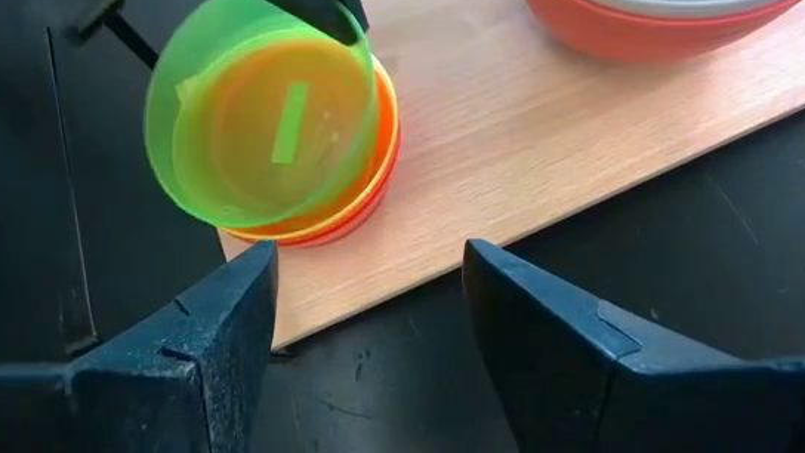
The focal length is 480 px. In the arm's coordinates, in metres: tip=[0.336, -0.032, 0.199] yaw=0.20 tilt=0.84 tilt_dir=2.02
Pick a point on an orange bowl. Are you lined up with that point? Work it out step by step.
Orange bowl: at (382, 145)
Going straight down, the gripper lands at: (441, 358)
Offset right in the image ≈ -0.015 m
Offset up in the image ≈ 0.089 m
Image right, in the arm's axes = (cos(yaw), sin(yaw)) = (cos(0.20), sin(0.20)) = (0.980, 0.199)
Image up, in the arm's axes = (-sin(yaw), cos(yaw)) = (-0.199, 0.980)
Move = offset right × image right + offset up × image up = -0.015 × (0.980, 0.199) + 0.089 × (-0.199, 0.980) = (-0.032, 0.084) m
Goal = tip + move = (0.336, -0.032) + (-0.032, 0.084) = (0.304, 0.052) m
Length of the move = √((-0.032)² + 0.084²) = 0.090 m
Lined up (within 0.02 m)? 0.090 ≥ 0.02, so no
